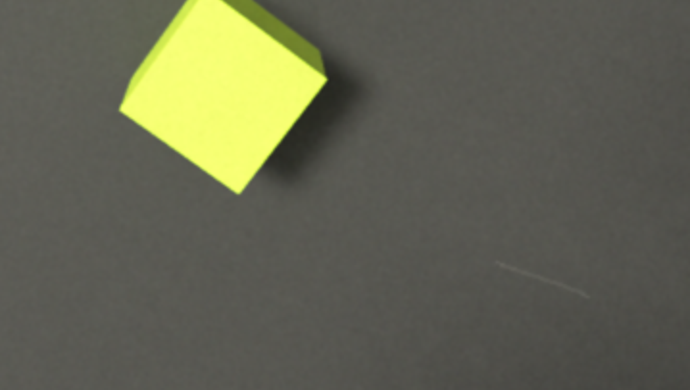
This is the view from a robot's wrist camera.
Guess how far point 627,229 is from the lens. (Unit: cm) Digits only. 31.1
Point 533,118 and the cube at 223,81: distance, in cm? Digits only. 7.6
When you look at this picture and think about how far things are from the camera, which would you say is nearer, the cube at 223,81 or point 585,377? cube at 223,81
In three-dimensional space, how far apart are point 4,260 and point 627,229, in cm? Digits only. 14.5
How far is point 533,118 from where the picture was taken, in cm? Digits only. 30.2
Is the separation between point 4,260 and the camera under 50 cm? yes
